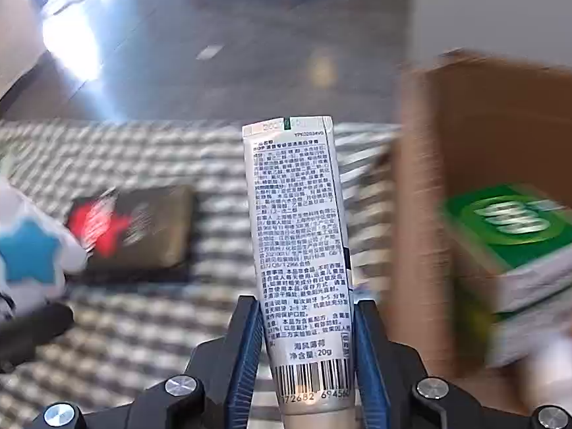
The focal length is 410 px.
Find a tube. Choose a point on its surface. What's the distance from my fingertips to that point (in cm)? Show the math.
Where the fingertips would meet: at (309, 316), depth ~ 12.9 cm
Tube: at (290, 153), depth ~ 13.4 cm
Forward = object depth - fingertip depth = 13.4 - 12.9 = 0.5 cm
Right of the fingertips ~ -0.6 cm
Down from the fingertips ~ -5.3 cm
Straight-line distance = sqrt(forward**2 + right**2 + down**2) = sqrt(0.5**2 + (-0.6)**2 + (-5.3)**2) = 5.4 cm
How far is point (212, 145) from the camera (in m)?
0.37
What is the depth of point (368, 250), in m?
0.27
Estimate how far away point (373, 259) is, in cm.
26.8
